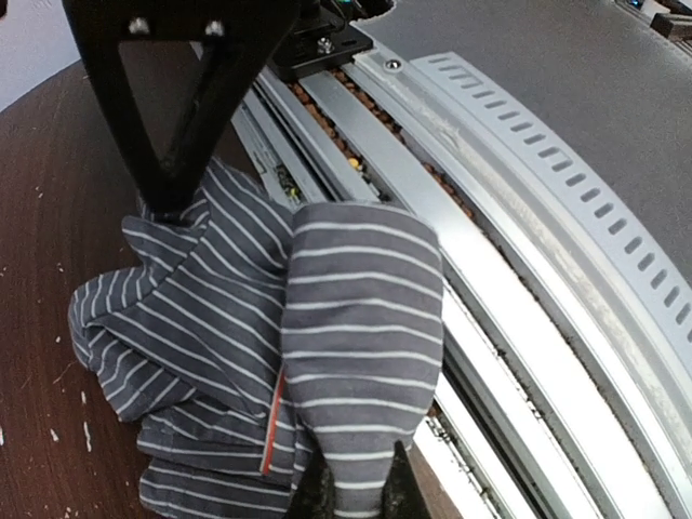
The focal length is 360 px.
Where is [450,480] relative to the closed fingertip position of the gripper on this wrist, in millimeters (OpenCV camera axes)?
(33, 23, 20)

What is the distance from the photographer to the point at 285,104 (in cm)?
19.8

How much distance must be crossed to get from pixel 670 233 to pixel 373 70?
0.671ft

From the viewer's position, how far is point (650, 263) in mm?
142

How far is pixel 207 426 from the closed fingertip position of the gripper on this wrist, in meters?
0.054

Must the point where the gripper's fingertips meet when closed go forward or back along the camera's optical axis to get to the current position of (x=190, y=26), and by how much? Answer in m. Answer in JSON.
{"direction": "back", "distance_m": 0.018}

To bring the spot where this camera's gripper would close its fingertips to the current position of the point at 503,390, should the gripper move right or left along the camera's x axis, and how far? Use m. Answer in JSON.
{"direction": "right", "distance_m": 0.054}

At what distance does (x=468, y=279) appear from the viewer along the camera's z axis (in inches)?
5.65

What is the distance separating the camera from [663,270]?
140mm

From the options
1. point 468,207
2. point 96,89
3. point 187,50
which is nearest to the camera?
point 96,89

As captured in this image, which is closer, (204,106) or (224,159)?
(204,106)

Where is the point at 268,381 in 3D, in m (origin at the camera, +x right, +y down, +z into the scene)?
(-0.027, 0.035, 0.108)

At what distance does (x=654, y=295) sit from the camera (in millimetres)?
134

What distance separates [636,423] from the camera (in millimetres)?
111

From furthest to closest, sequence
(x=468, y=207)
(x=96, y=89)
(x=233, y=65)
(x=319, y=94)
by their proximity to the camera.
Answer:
(x=319, y=94)
(x=468, y=207)
(x=233, y=65)
(x=96, y=89)

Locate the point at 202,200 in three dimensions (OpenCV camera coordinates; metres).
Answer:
(-0.059, -0.027, 0.130)

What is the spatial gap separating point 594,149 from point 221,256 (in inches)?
8.21

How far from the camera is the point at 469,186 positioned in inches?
6.51

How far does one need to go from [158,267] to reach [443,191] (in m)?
0.127

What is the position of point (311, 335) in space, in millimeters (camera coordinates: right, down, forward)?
(-11, 16, 89)

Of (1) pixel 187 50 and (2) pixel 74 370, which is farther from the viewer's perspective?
(1) pixel 187 50

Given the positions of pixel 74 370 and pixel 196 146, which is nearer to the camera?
pixel 196 146

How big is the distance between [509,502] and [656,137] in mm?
253

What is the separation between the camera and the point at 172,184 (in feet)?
0.354

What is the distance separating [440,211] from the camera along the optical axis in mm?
159

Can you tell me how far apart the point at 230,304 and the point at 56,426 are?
107 mm
